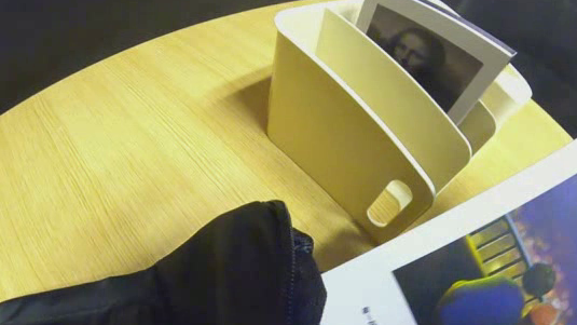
**Question:** What's the depth of the point at (275, 161) in this frame? Round it.
**Answer:** 0.45 m

**Question:** Identify whichever of the point at (279, 321) and the point at (348, 164) lies farther from the camera.
**Answer:** The point at (348, 164)

**Question:** Tell me how much more distant the point at (59, 207) is than the point at (318, 67). Round it.
**Answer:** 0.05 m

